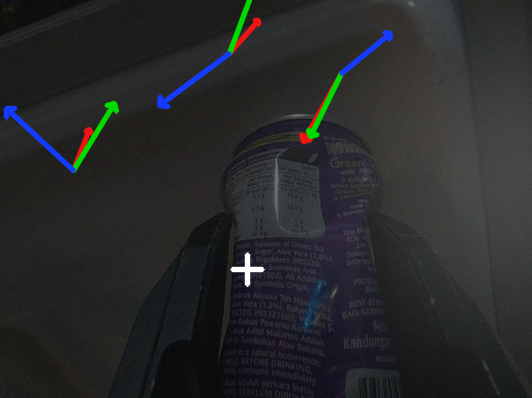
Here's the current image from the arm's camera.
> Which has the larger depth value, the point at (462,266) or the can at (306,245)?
The point at (462,266).
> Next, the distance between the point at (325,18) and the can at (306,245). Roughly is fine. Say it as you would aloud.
Eight centimetres.
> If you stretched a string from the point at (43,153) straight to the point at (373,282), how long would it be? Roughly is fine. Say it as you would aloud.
Thirteen centimetres.
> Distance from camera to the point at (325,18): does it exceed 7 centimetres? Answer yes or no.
Yes.
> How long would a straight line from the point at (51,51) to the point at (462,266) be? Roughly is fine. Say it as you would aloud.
Eighteen centimetres.
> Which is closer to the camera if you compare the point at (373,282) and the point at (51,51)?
The point at (373,282).
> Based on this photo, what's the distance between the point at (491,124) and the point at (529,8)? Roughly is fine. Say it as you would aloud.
Four centimetres.
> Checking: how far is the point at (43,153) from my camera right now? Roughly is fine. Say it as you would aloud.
Fourteen centimetres.
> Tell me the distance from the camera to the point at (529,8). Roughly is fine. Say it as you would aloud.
Twelve centimetres.
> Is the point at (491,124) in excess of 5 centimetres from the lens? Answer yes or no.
Yes.
